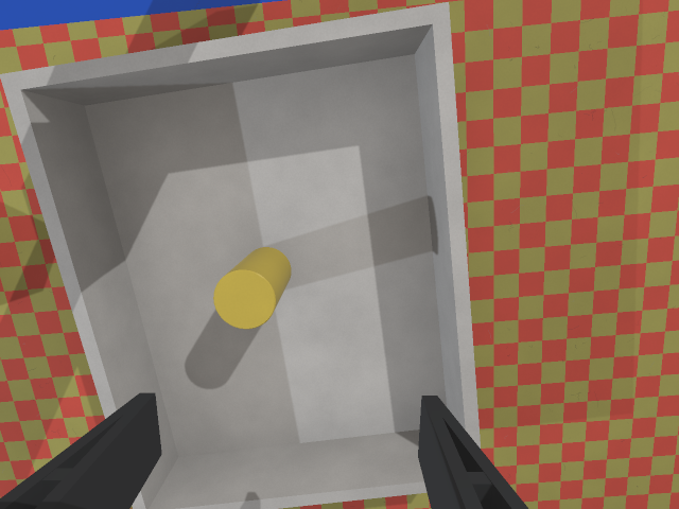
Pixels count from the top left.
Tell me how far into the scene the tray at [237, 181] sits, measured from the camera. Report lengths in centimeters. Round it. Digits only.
22
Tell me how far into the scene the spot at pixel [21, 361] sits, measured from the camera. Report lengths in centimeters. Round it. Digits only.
24
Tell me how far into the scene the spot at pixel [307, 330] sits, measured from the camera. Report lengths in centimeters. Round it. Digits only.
23
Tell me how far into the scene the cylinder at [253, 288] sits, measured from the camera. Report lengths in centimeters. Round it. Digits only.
17
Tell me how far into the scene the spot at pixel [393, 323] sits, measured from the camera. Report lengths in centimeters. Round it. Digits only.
23
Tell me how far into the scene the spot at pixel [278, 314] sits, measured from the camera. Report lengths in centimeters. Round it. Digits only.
23
